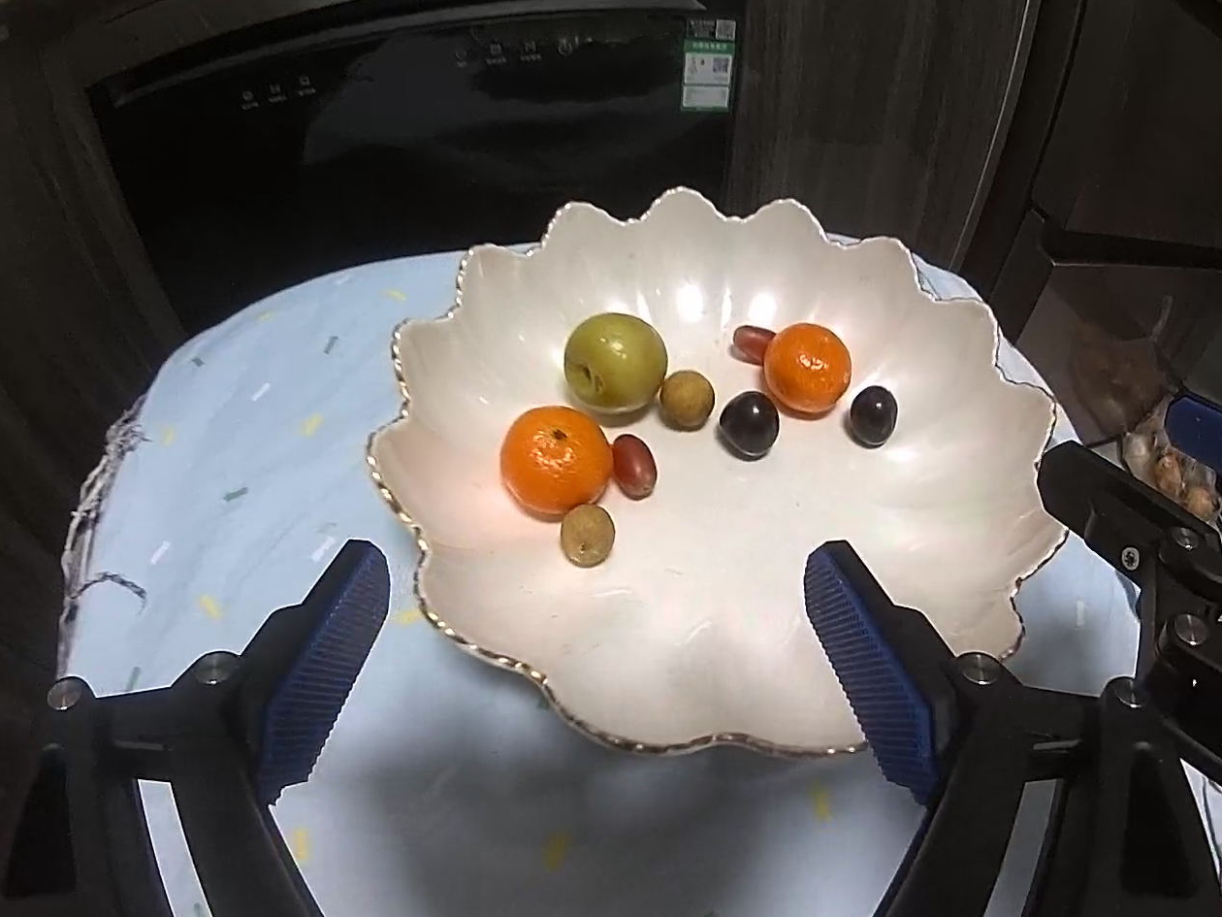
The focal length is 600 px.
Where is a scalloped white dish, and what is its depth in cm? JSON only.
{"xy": [699, 628], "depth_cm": 21.2}
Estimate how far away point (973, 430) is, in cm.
24.2
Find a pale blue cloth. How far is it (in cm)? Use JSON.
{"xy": [243, 424], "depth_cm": 29.2}
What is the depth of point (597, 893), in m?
0.149
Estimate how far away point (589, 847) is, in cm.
16.2
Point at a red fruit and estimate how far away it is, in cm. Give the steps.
Position in the image: (632, 465)
Edge pixels: (633, 435), (635, 499)
Apparent size = sqrt((635 - 633)^2 + (499 - 435)^2) = 64 px
Physical size: about 2.7 cm
Depth = focal length * physical size / apparent size = 600 * 2.7 / 64 = 25.3 cm
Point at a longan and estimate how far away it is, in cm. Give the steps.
Position in the image: (586, 535)
Edge pixels: (587, 504), (587, 568)
Apparent size = 568 - 504 = 64 px
Physical size: about 2.6 cm
Depth = focal length * physical size / apparent size = 600 * 2.6 / 64 = 24.4 cm
